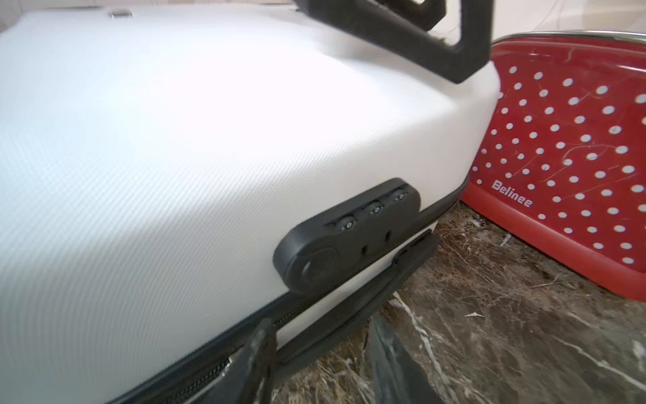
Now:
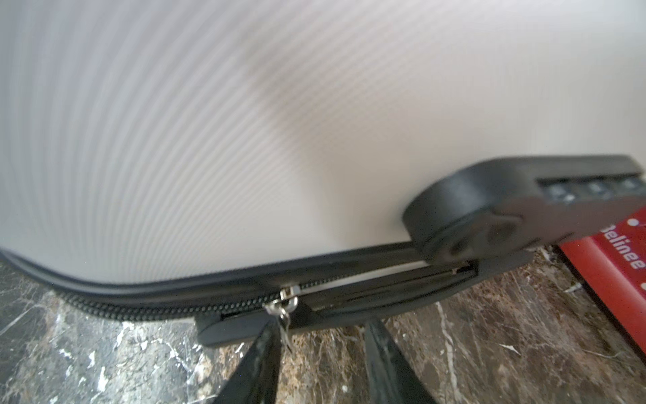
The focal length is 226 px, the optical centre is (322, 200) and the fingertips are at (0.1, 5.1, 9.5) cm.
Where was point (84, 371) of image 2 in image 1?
out of view
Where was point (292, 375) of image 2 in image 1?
out of view
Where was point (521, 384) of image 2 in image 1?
[492, 341]
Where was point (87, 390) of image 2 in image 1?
out of view
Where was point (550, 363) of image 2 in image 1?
[509, 311]
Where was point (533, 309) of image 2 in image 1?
[481, 272]
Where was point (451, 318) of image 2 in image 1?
[419, 312]
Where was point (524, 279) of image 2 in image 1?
[466, 251]
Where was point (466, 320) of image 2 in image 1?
[432, 308]
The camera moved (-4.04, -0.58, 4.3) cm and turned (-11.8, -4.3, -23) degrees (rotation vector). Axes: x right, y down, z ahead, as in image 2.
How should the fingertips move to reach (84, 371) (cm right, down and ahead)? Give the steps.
Same point in image 1: out of view, so can't triangulate
Depth: about 14.9 cm
Right of the camera: about -15.7 cm
Down from the camera: about 10.5 cm
Offset = (right, down, depth) - fingertips = (-15.7, 10.5, 14.9) - (0.1, 5.1, 9.5) = (-15.8, 5.4, 5.4) cm
Between the fingers? no
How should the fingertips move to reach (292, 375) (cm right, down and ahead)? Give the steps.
Same point in image 1: out of view, so can't triangulate
Depth: about 16.5 cm
Right of the camera: about -2.1 cm
Down from the camera: about 11.9 cm
Offset = (right, down, depth) - fingertips = (-2.1, 11.9, 16.5) - (0.1, 5.1, 9.5) = (-2.2, 6.8, 7.0) cm
Between the fingers? no
